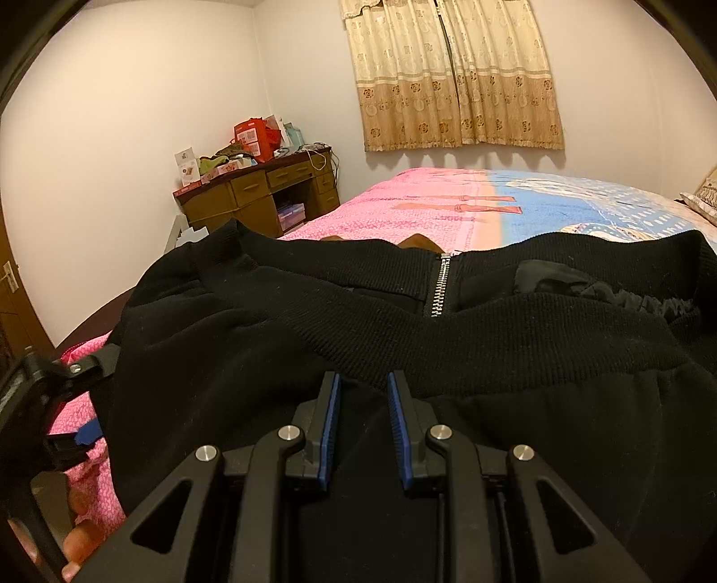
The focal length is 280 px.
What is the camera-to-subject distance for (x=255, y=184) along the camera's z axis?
139.0cm

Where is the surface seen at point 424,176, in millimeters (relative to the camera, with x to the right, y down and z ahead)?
(220, -465, 887)

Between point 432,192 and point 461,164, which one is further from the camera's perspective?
point 461,164

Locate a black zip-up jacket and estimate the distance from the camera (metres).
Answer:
(251,323), 0.142 metres

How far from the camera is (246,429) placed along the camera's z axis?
10.3 cm

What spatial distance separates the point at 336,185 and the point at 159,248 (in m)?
1.460

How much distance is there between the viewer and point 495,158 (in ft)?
5.142

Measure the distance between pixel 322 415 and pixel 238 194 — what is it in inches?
60.05

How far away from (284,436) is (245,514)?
1.24 inches

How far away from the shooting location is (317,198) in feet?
6.341

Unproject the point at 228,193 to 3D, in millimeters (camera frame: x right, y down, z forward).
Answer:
(-711, -612, 1264)

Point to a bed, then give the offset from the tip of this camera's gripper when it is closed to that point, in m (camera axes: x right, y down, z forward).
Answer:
(448, 202), offset (0.184, -0.263, 0.417)

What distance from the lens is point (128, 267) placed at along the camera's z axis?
1.183 metres

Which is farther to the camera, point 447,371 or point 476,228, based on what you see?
point 476,228

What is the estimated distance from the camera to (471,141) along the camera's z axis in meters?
1.511

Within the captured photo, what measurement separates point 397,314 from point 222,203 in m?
1.517

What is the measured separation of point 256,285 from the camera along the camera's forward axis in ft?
0.555

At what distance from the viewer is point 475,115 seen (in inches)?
55.00

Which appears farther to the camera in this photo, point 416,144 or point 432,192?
point 416,144
